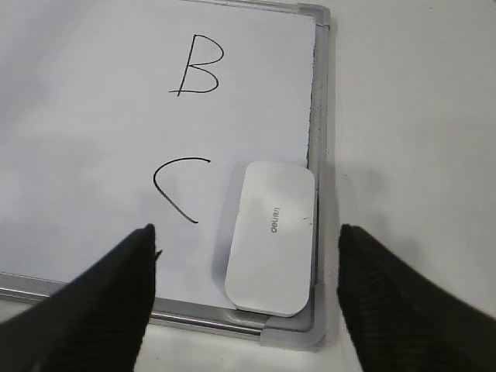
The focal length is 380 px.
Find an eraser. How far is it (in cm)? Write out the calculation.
Position in the image: (271, 235)
Opposite edges: (234, 232), (312, 245)
Size in the image = √((312 − 234)² + (245 − 232)²) = 79 px
Actual size ≈ 6.0 cm
Depth = focal length × actual size ÷ size in the image = 380 × 6.0 ÷ 79 = 28.9 cm
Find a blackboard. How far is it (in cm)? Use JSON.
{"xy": [77, 116], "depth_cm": 39.6}
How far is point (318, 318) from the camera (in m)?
0.280
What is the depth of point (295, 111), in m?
0.416
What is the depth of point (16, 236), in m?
0.314
